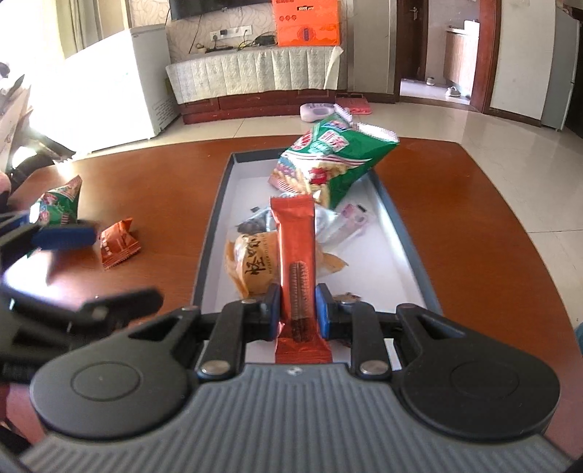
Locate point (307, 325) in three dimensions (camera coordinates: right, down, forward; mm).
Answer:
(5, 47, 121)

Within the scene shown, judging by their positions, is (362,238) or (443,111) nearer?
(362,238)

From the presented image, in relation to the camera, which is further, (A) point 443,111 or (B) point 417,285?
(A) point 443,111

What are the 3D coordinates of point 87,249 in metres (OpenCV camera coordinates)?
(-0.282, 0.033, 0.284)

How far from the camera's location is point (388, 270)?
232mm

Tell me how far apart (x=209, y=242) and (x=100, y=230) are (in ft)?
0.701

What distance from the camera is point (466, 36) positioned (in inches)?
74.78

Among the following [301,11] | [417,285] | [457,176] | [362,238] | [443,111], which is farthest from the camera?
[443,111]

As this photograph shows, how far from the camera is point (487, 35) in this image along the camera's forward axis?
1433 millimetres

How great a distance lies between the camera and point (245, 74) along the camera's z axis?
1592 millimetres

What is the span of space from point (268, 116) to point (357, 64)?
819 millimetres

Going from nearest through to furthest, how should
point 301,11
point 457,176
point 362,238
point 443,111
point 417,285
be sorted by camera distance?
1. point 417,285
2. point 362,238
3. point 457,176
4. point 301,11
5. point 443,111

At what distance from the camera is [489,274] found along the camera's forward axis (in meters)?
0.219

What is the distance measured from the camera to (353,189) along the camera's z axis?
0.323 meters

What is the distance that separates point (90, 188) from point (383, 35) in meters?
2.107

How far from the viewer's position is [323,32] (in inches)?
53.83

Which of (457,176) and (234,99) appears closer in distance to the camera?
(457,176)

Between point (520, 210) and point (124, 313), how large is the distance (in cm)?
137.5

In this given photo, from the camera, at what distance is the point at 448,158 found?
0.387 metres

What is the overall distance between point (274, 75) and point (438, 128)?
3.801 feet

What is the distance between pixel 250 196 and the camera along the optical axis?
0.319 metres

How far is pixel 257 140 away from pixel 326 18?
4.612 ft

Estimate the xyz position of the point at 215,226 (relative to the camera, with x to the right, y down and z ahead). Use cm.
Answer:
(-8.1, 0.1, 26.2)
